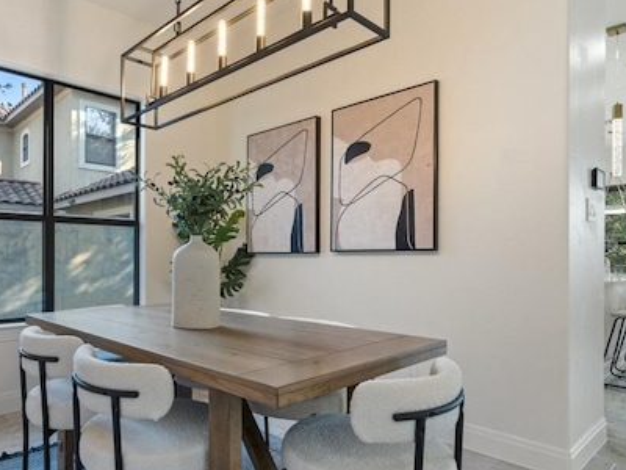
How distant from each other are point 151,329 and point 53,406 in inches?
19.5

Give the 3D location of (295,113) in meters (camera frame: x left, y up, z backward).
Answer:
(0.17, 0.98, -3.79)

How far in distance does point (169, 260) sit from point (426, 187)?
2267 millimetres

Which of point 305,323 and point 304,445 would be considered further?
point 305,323

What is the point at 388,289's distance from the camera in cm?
318

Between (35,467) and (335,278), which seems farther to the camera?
(335,278)

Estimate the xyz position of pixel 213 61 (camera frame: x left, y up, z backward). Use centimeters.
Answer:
(94, 160, -424)

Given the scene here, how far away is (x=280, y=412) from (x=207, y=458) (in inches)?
22.0

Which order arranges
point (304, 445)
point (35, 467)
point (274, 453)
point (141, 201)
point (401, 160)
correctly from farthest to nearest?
1. point (141, 201)
2. point (401, 160)
3. point (274, 453)
4. point (35, 467)
5. point (304, 445)

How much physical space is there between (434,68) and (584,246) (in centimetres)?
133

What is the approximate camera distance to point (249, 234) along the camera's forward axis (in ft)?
13.4

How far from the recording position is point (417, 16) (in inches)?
122

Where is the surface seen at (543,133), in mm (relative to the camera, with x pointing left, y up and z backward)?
(-1158, 511, -2607)

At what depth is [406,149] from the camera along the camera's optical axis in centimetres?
309

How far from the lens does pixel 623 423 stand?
3.33 metres

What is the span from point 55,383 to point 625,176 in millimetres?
9479

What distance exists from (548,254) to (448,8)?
5.13 feet

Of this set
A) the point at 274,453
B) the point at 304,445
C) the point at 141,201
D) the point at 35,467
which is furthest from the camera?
the point at 141,201

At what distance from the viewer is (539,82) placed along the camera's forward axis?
8.63ft

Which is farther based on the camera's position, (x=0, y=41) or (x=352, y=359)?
(x=0, y=41)

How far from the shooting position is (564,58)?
2.56 m

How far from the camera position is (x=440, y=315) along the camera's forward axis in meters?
2.96

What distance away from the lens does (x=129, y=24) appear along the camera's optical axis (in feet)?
12.3
